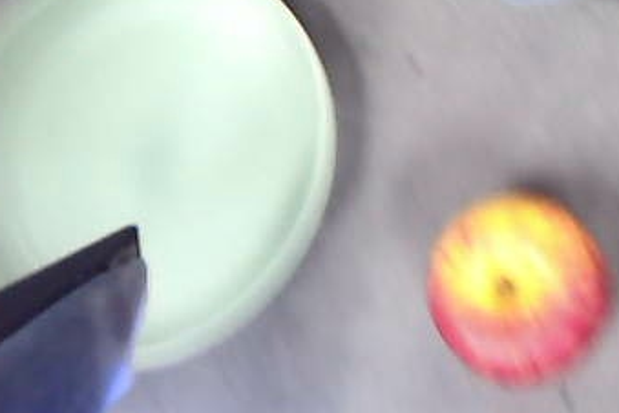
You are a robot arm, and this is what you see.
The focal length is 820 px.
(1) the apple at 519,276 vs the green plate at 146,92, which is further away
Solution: green plate
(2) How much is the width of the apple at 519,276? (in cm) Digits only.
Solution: 6.7
